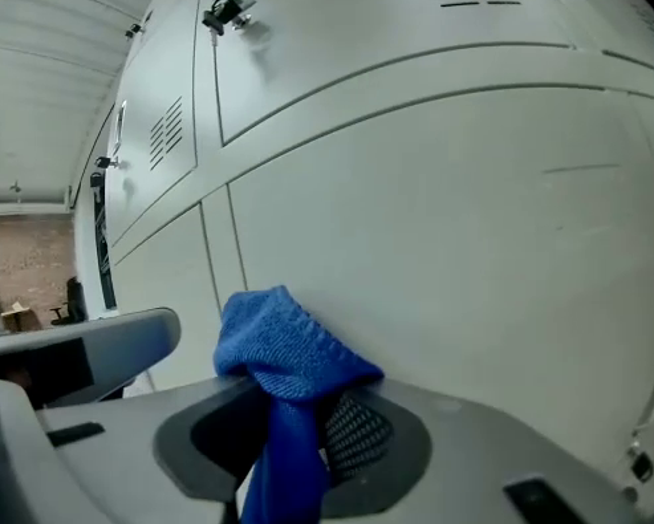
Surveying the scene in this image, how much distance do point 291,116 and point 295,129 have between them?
1.1cm

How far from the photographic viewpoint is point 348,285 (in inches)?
4.11

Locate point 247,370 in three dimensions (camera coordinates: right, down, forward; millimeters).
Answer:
(-36, 51, 81)

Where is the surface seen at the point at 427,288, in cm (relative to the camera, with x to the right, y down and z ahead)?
(4.8, 1.2, 9.2)

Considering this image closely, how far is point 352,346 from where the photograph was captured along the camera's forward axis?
105 mm

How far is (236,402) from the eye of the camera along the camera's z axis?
0.202 ft

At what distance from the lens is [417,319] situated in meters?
0.094

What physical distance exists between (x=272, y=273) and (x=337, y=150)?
79 mm

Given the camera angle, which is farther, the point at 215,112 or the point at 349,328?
the point at 215,112

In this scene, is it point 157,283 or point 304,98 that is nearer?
point 304,98

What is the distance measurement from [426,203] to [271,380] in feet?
0.351

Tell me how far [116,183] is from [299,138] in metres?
0.327

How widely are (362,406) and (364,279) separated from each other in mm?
58

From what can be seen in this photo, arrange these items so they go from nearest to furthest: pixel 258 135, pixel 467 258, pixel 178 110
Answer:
pixel 467 258, pixel 258 135, pixel 178 110

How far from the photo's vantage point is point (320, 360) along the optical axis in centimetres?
8.2

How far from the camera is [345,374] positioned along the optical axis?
82 millimetres

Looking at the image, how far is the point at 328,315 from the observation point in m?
0.109

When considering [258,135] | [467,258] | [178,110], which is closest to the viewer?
[467,258]

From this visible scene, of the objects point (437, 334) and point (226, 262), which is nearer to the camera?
point (437, 334)

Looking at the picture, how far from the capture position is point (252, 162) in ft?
0.386

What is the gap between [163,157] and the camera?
151mm

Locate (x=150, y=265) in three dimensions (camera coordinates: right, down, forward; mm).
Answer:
(-190, 2, 168)
